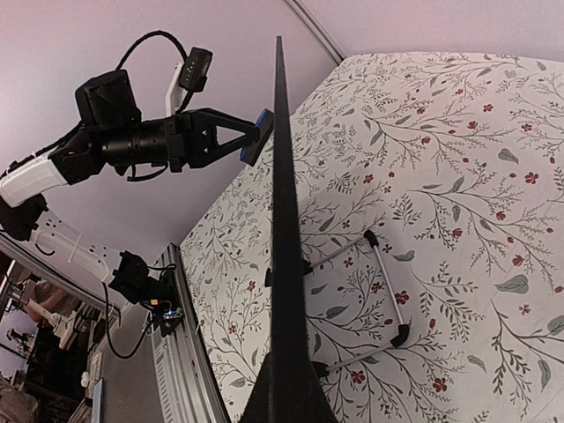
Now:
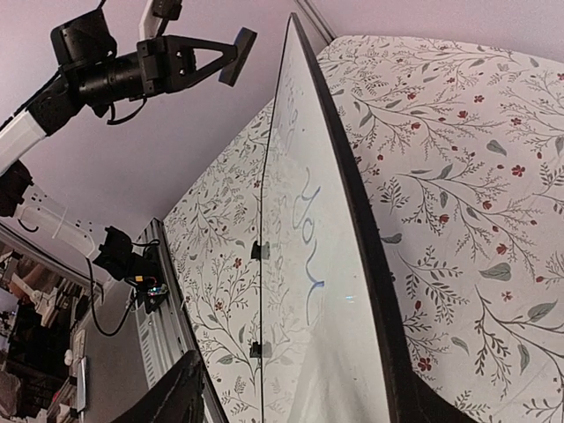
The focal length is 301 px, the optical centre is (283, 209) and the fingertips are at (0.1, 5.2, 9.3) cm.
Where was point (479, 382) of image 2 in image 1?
[498, 401]
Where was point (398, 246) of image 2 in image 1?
[411, 263]
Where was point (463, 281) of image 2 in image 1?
[478, 296]
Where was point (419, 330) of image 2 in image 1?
[434, 349]
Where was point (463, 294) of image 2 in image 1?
[479, 310]
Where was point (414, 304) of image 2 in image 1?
[428, 322]
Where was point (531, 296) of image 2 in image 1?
[551, 308]
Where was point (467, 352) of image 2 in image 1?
[484, 371]
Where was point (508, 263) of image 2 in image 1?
[524, 274]
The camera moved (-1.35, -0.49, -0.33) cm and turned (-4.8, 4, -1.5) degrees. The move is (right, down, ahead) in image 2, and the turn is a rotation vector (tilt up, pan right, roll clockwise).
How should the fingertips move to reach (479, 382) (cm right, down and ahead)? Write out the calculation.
In image 1: (498, 401)
Lens distortion: too large to triangulate
Depth by eye: about 19.7 cm
Right of the camera: about 17.4 cm
Down from the camera: about 15.3 cm
Offset = (right, down, depth) - fingertips = (17.4, 15.3, 19.7) - (0.1, 5.2, 9.3) = (17.3, 10.1, 10.4) cm
Between the fingers? no
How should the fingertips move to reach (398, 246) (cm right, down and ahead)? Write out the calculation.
In image 1: (411, 263)
Lens distortion: too large to triangulate
Depth by eye: about 32.7 cm
Right of the camera: about 13.2 cm
Down from the camera: about 4.2 cm
Offset = (right, down, depth) - fingertips = (13.2, 4.2, 32.7) - (0.1, 5.2, 9.3) = (13.1, -1.0, 23.4) cm
Between the fingers? no
